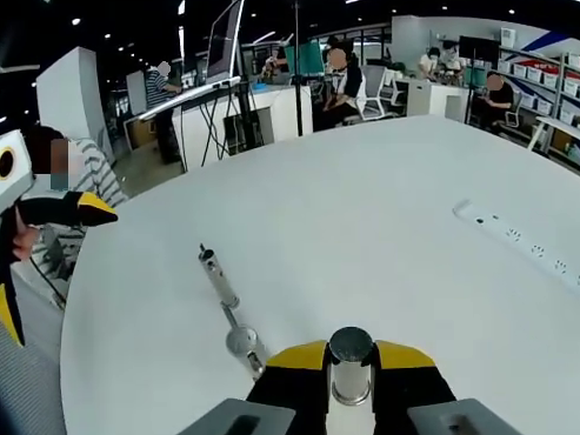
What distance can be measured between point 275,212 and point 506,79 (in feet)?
17.704

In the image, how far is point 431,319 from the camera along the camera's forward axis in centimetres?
17.3

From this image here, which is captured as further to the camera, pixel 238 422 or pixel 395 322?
pixel 395 322

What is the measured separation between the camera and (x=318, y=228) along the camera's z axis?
0.301 metres

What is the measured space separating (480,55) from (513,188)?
11.876 ft

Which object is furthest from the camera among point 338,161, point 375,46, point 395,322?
point 375,46

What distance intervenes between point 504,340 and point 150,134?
5.358 metres

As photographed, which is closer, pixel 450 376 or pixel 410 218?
pixel 450 376

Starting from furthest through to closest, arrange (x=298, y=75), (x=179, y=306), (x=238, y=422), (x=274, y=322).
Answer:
(x=298, y=75) > (x=179, y=306) > (x=274, y=322) > (x=238, y=422)

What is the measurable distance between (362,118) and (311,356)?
8.213 ft

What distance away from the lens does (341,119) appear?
226.5cm

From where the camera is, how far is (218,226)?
33.6cm

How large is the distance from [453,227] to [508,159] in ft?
1.405

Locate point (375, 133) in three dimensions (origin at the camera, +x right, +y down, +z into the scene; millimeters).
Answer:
(220, -228, 609)

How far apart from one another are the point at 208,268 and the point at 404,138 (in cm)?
57.6

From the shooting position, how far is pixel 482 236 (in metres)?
0.242

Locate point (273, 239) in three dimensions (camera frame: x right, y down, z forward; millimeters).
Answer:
(-20, 26, 296)

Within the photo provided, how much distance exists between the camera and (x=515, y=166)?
41.0 cm

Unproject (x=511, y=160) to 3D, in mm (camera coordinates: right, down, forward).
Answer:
(553, -163, 438)

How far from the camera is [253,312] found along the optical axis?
21.3cm

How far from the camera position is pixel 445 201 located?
31.5 cm

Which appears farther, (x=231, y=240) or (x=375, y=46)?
(x=375, y=46)

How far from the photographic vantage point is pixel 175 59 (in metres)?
3.457
